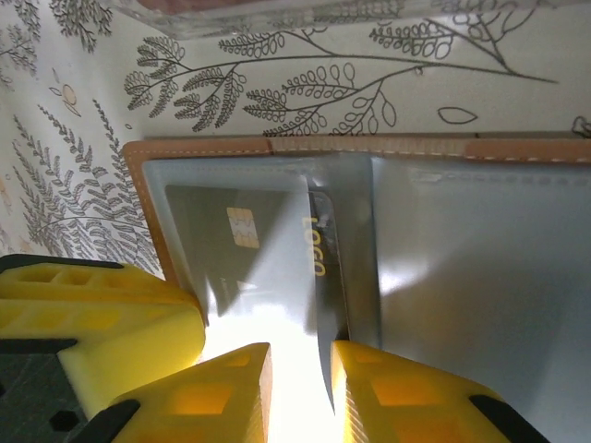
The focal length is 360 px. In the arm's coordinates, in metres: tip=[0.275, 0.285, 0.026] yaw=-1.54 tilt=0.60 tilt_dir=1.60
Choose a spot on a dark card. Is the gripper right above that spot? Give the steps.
Dark card: pixel (320, 254)
Where the gripper would land: (319, 339)
Offset right in the picture ≈ 0.000 m
Offset up in the picture ≈ 0.027 m
Picture right, in the arm's axes = (cos(yaw), sin(yaw)) = (cos(-1.54), sin(-1.54)) = (0.031, -1.000)
Picture up, in the arm's axes = (-sin(yaw), cos(yaw)) = (1.000, 0.031)
Move = offset right × picture right + offset up × picture up = 0.000 × (0.031, -1.000) + 0.027 × (1.000, 0.031) = (0.027, 0.001) m
New position = tip + move = (0.275, 0.285) + (0.027, 0.001) = (0.302, 0.286) m
Length of the move = √(0.027² + 0.001²) = 0.027 m
Lined up (within 0.02 m)? 0.027 ≥ 0.02, so no
